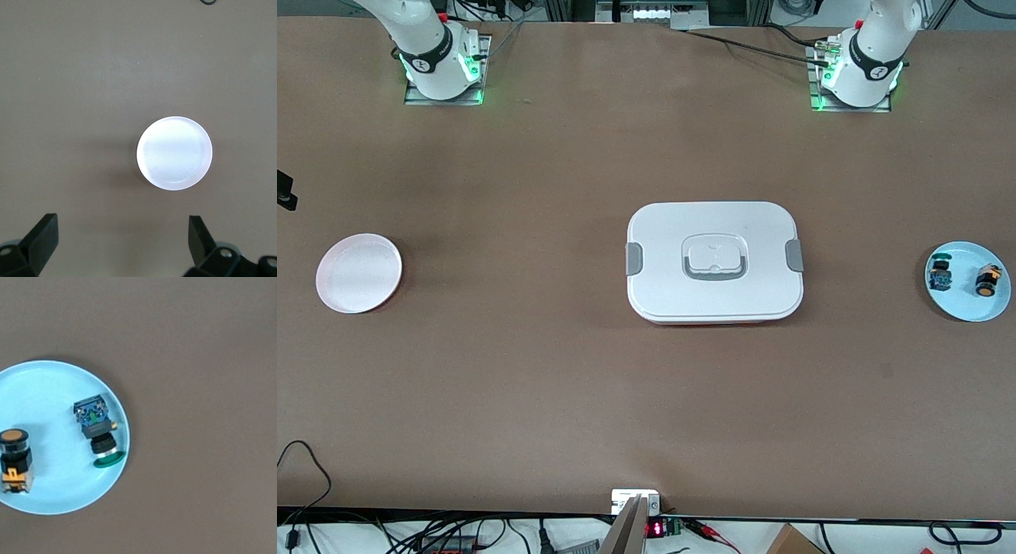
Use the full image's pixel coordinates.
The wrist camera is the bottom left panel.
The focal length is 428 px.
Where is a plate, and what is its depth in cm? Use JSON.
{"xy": [47, 395], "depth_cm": 48.1}
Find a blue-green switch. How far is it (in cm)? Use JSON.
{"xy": [97, 430], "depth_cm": 47.4}
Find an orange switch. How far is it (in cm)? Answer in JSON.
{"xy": [13, 460], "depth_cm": 46.5}
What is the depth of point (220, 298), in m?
0.48
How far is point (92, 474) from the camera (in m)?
0.52
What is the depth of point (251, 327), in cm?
49.6
